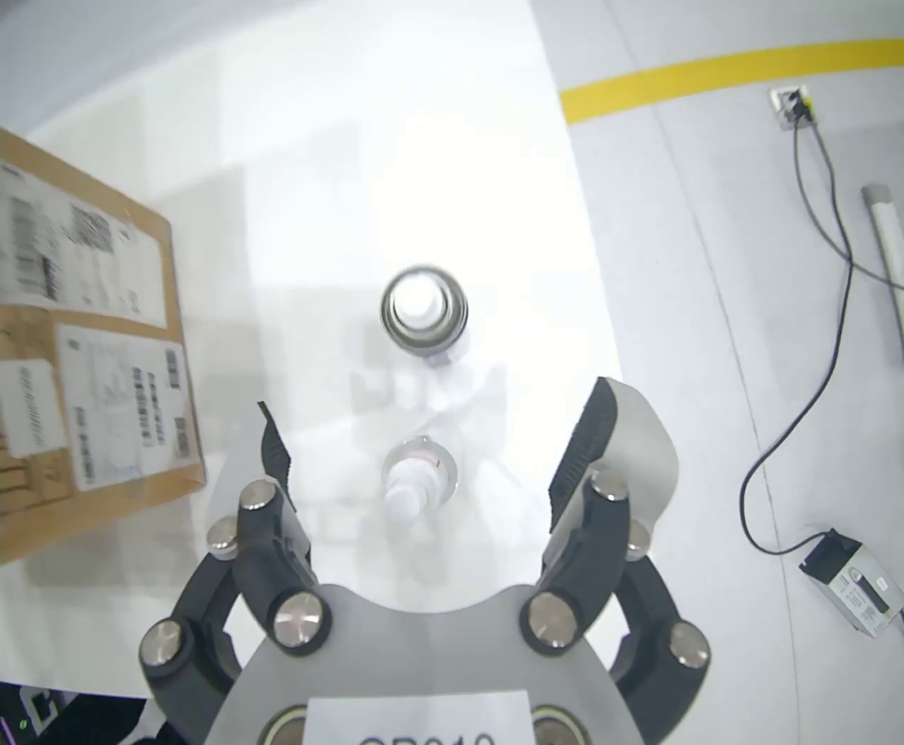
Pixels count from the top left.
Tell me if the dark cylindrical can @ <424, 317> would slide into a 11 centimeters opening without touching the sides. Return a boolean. true
